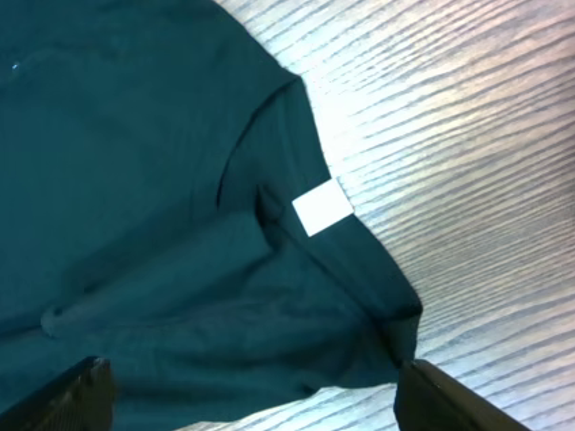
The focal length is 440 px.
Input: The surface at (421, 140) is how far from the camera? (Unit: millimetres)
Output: 295
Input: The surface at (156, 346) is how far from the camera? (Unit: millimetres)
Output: 326
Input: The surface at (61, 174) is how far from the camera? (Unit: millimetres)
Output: 332
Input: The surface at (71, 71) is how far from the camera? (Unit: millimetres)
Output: 326
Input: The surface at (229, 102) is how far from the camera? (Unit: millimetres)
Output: 311
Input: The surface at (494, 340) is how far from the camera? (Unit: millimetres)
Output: 295
